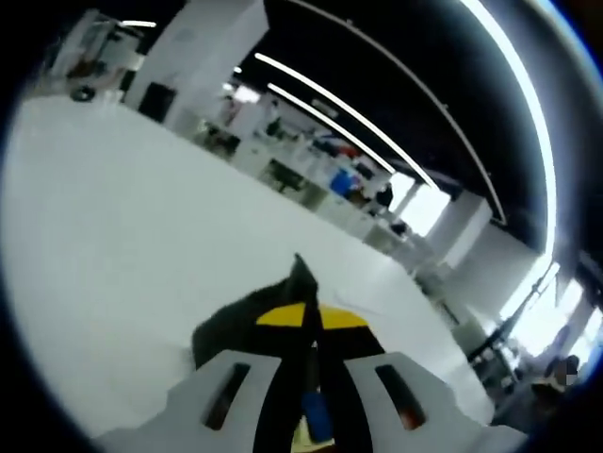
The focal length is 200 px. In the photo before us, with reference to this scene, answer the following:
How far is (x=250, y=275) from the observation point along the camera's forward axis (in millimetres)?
373

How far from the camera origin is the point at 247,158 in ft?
6.820

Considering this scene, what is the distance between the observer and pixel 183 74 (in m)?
1.524

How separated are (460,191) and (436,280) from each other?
3.110 m

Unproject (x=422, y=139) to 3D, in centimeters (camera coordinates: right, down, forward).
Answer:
(258.0, -185.6, 380.0)

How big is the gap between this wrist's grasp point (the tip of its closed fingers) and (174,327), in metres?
0.200

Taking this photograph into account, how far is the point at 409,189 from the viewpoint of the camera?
7.051 m

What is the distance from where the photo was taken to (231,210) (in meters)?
0.535

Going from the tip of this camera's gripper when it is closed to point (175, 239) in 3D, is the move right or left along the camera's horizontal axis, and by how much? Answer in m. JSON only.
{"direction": "left", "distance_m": 0.248}

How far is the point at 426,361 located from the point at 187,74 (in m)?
3.007

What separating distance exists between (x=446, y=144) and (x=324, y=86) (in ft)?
10.627

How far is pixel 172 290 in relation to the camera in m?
0.229

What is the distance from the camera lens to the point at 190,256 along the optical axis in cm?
30.8

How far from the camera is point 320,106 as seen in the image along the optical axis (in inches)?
225.73

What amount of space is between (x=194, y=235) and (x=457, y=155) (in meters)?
4.594

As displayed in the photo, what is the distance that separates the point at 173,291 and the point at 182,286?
18 millimetres

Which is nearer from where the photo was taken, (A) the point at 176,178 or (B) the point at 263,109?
(A) the point at 176,178

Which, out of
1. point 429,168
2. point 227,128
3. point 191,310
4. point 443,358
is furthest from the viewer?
point 429,168

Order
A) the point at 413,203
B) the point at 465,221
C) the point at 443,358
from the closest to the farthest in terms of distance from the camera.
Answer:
the point at 443,358 < the point at 465,221 < the point at 413,203

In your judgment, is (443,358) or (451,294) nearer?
(443,358)

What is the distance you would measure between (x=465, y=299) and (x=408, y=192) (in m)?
4.653

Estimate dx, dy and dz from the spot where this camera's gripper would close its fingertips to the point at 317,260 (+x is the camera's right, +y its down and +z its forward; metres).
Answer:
(0.024, 0.071, 0.483)

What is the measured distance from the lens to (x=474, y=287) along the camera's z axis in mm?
3442

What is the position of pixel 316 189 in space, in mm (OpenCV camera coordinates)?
(86, -439, 2812)

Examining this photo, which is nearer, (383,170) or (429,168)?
(429,168)

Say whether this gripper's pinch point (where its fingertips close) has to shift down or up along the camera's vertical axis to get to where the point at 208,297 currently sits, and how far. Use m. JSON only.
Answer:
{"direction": "down", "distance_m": 0.069}

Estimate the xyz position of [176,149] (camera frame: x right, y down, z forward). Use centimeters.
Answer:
(-53.0, -28.1, 63.2)
